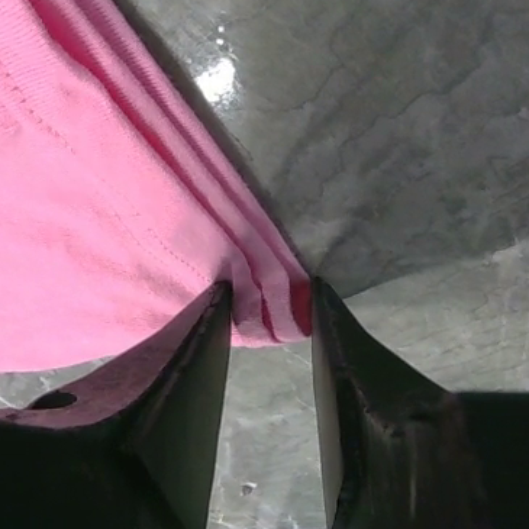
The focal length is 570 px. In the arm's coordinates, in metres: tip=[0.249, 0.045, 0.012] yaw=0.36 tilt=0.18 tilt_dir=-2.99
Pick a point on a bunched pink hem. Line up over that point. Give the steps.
Bunched pink hem: pixel (276, 312)
Spot straight below the gripper: (269, 295)
Offset right in the image ≈ 0.003 m
Offset up in the image ≈ -0.003 m
Image right, in the arm's axes = (cos(yaw), sin(yaw)) = (cos(0.36), sin(0.36)) = (0.936, 0.352)
Image up, in the arm's axes = (-sin(yaw), cos(yaw)) = (-0.352, 0.936)
Move = offset right × image right + offset up × image up = 0.003 × (0.936, 0.352) + (-0.003) × (-0.352, 0.936) = (0.004, -0.002) m
Target = tip + move = (0.249, 0.045) + (0.004, -0.002) = (0.253, 0.043) m
Distance to move = √(0.004² + (-0.002)²) = 0.004 m
Lined up before the move (within 0.02 m)? 0.004 < 0.02, so yes
